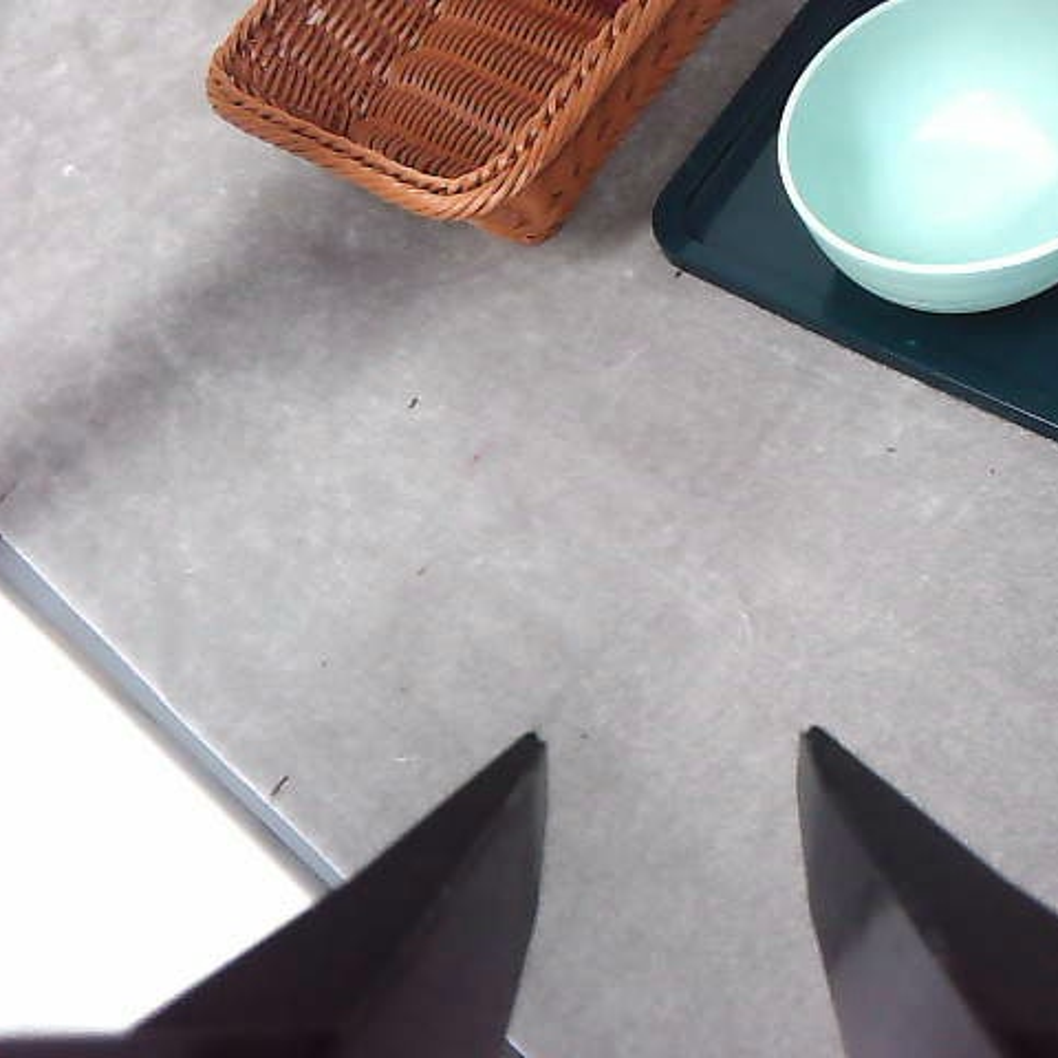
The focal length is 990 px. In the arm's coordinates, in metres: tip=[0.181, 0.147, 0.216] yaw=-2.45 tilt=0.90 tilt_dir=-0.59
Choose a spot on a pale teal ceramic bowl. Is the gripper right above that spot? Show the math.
Pale teal ceramic bowl: at (970, 144)
Spot straight below the gripper: (887, 924)
Error right in the image ≈ 0.057 m
Error up in the image ≈ 0.266 m
Image right, in the arm's axes = (cos(yaw), sin(yaw)) = (cos(-2.45), sin(-2.45)) = (-0.770, -0.638)
Image up, in the arm's axes = (-sin(yaw), cos(yaw)) = (0.638, -0.770)
Move = error right · image right + error up · image up = 0.057 · (-0.770, -0.638) + 0.266 · (0.638, -0.770) = (0.126, -0.241) m
New position = tip + move = (0.181, 0.147) + (0.126, -0.241) = (0.307, -0.094) m
Distance to move = √(0.126² + (-0.241)²) = 0.272 m
Lined up (within 0.02 m)? 0.272 ≥ 0.02, so no
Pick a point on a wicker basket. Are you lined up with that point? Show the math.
Wicker basket: at (481, 111)
Spot straight below the gripper: (887, 924)
Error right in the image ≈ -0.148 m
Error up in the image ≈ 0.346 m
Image right, in the arm's axes = (cos(yaw), sin(yaw)) = (cos(-2.45), sin(-2.45)) = (-0.770, -0.638)
Image up, in the arm's axes = (-sin(yaw), cos(yaw)) = (0.638, -0.770)
Move = error right · image right + error up · image up = -0.148 · (-0.770, -0.638) + 0.346 · (0.638, -0.770) = (0.335, -0.172) m
New position = tip + move = (0.181, 0.147) + (0.335, -0.172) = (0.516, -0.025) m
Distance to move = √(0.335² + (-0.172)²) = 0.377 m
Lined up (within 0.02 m)? 0.377 ≥ 0.02, so no
